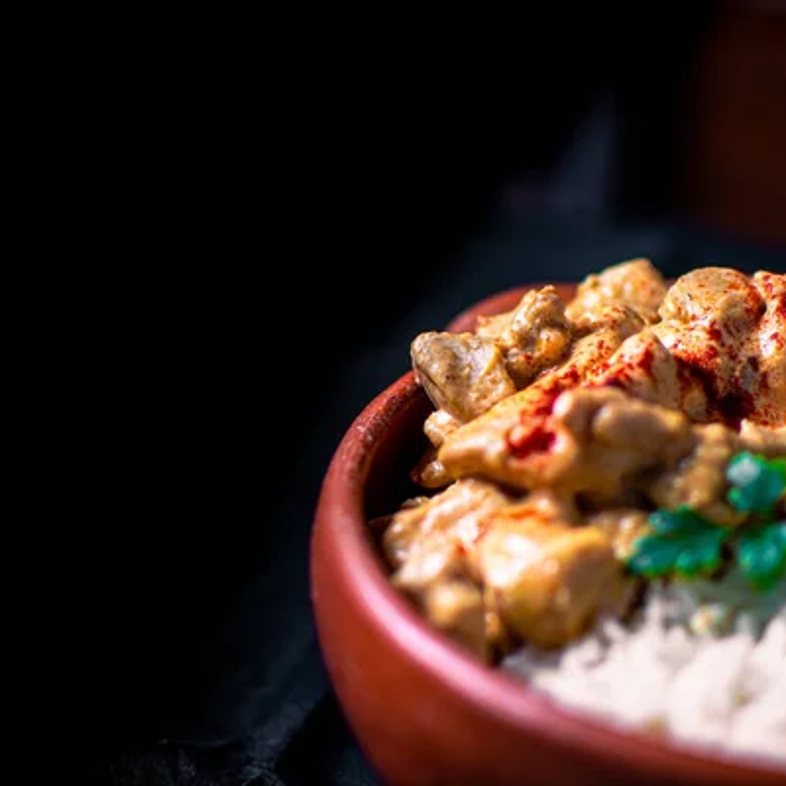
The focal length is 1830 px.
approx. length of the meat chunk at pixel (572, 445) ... 0.044 m
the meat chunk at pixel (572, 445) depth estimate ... 0.321 m
